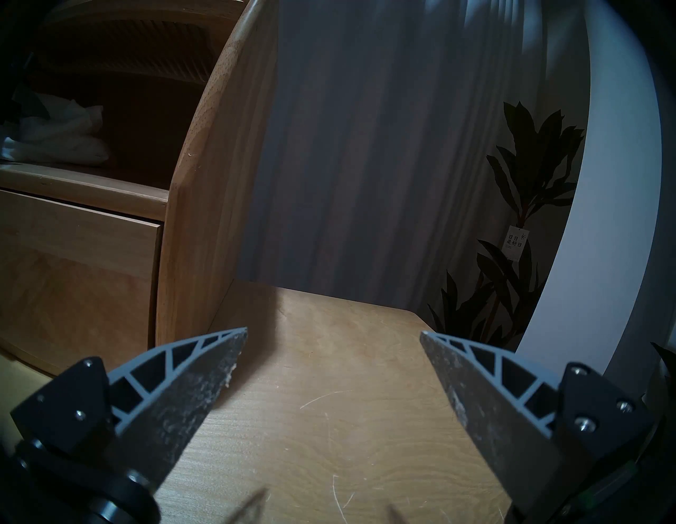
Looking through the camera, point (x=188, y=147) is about 15.5 cm away.
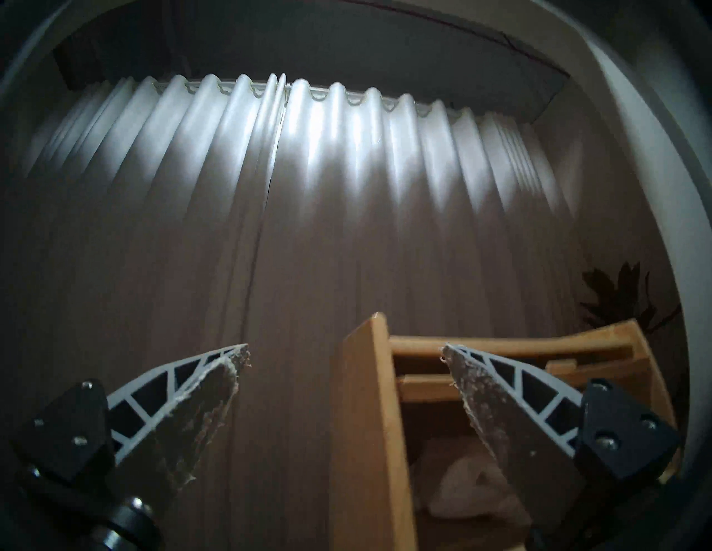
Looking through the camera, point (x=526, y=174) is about 165.2 cm away.
